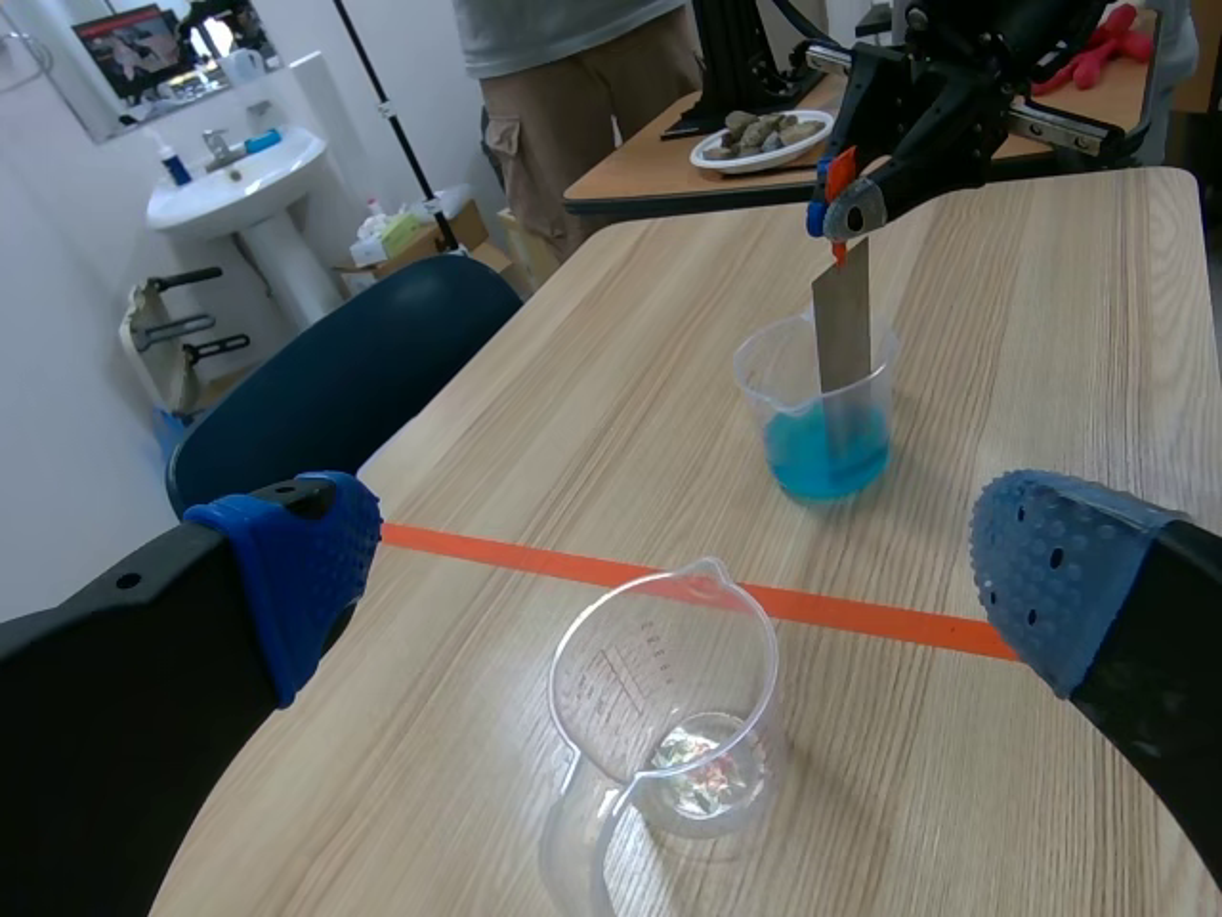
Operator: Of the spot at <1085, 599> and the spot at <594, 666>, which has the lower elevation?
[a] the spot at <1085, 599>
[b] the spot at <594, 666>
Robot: b
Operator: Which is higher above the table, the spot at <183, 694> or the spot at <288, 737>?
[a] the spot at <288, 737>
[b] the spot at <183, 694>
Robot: b
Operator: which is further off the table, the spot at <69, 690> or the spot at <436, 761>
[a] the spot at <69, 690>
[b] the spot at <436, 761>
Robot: a
